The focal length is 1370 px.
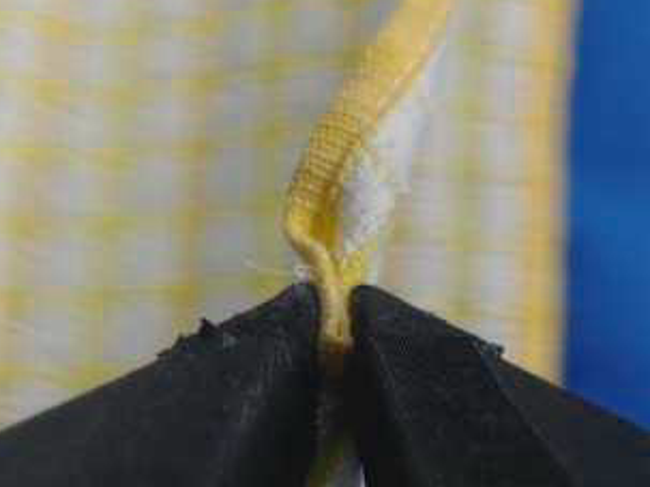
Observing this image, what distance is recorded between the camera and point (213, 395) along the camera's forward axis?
10.9 cm

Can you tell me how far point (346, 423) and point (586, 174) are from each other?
123 millimetres

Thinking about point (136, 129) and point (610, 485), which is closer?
point (610, 485)

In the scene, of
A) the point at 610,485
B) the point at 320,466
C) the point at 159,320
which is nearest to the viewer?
the point at 610,485

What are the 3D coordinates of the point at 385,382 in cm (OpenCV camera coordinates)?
(0.5, 1.2, 12.1)

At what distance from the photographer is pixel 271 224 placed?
0.229 metres

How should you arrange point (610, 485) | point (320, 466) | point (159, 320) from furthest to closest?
point (159, 320) → point (320, 466) → point (610, 485)

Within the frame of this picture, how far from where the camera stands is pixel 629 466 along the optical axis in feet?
0.328

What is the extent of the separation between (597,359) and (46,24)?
112 millimetres

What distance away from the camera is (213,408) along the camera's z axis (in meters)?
0.105

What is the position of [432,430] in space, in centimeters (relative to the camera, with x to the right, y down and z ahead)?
(0.9, 1.5, 10.8)

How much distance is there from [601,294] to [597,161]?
0.027 m

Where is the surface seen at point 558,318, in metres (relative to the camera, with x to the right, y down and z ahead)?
(0.041, 0.013, 0.241)

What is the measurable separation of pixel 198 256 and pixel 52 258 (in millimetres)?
24

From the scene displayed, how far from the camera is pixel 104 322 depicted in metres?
0.218

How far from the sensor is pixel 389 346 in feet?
0.435

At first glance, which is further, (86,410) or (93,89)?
(93,89)

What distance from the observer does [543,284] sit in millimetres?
239

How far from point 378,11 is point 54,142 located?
0.062 metres

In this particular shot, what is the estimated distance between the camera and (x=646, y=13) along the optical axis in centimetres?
27.1

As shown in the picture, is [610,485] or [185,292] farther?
[185,292]

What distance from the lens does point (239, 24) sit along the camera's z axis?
243mm
